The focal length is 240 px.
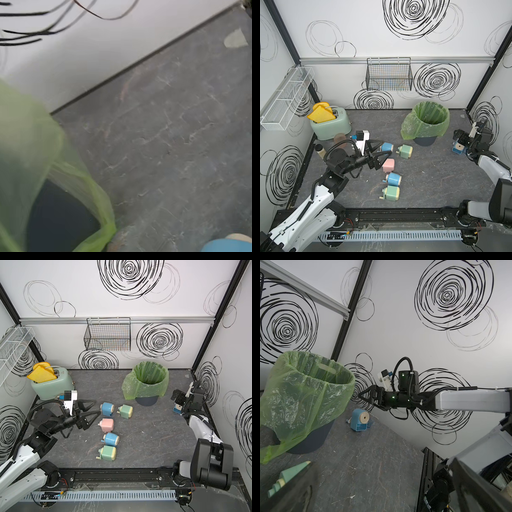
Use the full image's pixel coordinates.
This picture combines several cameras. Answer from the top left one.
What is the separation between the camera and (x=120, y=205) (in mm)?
294

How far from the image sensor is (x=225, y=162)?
25.5cm

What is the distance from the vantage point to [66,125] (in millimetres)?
439

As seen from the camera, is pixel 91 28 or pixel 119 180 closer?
pixel 119 180

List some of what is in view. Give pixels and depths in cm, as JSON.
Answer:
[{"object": "table", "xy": [229, 149], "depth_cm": 26.2}]

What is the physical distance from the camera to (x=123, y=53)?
18.09 inches

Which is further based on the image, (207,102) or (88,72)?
(88,72)

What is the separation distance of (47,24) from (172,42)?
21.4 cm

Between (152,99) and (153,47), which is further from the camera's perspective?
(153,47)

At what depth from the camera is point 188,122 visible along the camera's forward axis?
1.022 feet

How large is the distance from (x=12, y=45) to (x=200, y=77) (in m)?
0.307

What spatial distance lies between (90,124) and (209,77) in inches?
7.95

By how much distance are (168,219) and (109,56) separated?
0.309m

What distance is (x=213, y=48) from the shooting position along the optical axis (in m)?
0.365

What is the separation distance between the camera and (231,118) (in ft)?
0.927

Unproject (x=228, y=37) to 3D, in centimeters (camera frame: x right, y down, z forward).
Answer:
(16.0, -12.6, 36.1)

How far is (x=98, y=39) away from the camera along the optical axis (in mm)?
438

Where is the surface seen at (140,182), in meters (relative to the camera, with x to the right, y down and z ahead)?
(0.020, 0.068, 0.297)
